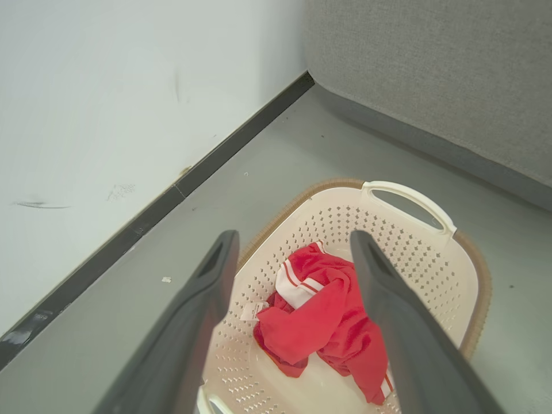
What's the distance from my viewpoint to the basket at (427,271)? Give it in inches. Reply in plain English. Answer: The camera sees the basket at (427,271) at a depth of 12.9 inches.
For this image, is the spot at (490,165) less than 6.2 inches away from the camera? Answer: no
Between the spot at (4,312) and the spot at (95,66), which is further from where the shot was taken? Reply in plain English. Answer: Of the spot at (95,66) and the spot at (4,312), the more distant from the viewpoint is the spot at (4,312).
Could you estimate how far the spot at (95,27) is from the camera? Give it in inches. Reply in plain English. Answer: The spot at (95,27) sits 13.2 inches from the camera.
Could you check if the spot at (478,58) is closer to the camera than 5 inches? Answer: no
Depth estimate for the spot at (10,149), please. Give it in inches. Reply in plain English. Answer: Looking through the camera, the spot at (10,149) is about 13.6 inches away.
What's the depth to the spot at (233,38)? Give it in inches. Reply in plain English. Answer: Seen from the camera, the spot at (233,38) lies at a depth of 18.5 inches.
